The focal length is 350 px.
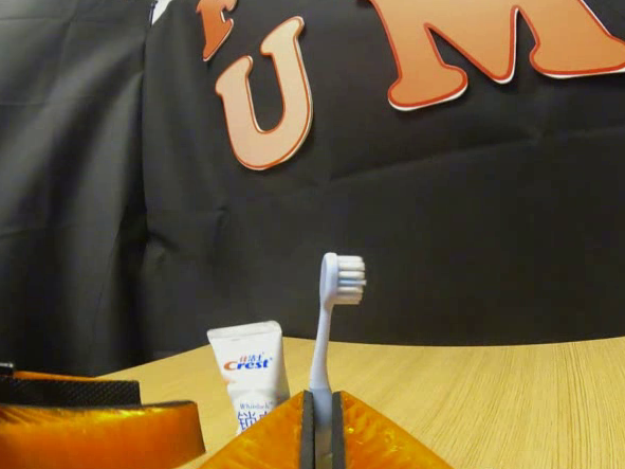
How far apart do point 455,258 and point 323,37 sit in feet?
1.55

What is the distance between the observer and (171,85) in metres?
0.85

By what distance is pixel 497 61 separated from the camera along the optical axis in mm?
338

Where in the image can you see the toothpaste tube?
[253,372]

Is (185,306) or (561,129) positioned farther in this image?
(185,306)

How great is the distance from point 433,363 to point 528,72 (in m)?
0.45

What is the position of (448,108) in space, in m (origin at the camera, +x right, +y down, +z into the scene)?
(0.182, -0.194, 0.404)

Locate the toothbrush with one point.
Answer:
(322, 362)

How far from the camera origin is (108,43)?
0.79m

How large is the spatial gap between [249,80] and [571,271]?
70.4cm

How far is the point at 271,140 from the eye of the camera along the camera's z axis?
24.98 inches

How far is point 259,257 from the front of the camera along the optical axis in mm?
707

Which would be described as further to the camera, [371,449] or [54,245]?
[54,245]

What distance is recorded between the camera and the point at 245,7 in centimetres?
62.8

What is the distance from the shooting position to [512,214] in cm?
37.9

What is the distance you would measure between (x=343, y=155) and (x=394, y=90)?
0.479 ft

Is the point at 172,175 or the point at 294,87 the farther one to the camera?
the point at 172,175

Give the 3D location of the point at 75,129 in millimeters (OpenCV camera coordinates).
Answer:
(-674, -346, 752)

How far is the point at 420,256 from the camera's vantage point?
0.48m
